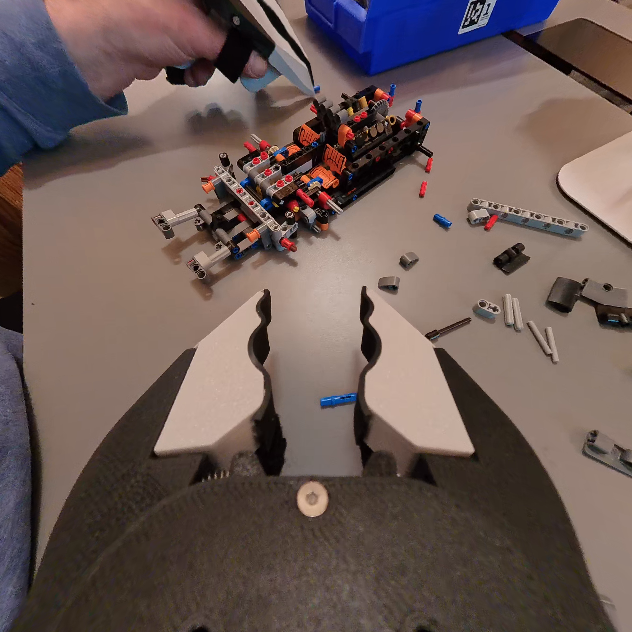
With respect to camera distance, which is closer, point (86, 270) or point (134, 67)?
point (86, 270)

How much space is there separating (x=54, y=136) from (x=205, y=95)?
0.161m

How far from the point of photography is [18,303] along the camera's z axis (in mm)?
291

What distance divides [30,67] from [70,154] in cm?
7.8

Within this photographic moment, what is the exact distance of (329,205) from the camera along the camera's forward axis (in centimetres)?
20.9

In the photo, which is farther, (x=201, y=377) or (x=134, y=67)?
(x=134, y=67)

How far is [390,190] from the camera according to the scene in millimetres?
241

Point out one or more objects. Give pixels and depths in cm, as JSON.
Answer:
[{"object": "chassis", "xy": [301, 184], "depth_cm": 21.1}, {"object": "grey beam", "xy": [528, 218], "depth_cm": 21.2}]

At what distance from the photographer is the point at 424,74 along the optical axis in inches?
12.22

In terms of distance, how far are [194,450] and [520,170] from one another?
1.071 feet

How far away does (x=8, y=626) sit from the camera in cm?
12.5

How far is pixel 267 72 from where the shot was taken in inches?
10.64

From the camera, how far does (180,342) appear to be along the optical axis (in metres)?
0.191

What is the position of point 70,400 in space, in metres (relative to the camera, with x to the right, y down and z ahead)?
(-0.165, 0.057, 0.178)

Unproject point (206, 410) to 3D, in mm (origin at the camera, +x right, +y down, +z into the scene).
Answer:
(-29, 25, 70)

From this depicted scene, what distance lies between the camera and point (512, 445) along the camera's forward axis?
2.47 inches

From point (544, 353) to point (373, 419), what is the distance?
17.4 centimetres

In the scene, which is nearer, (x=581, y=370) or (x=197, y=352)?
(x=197, y=352)
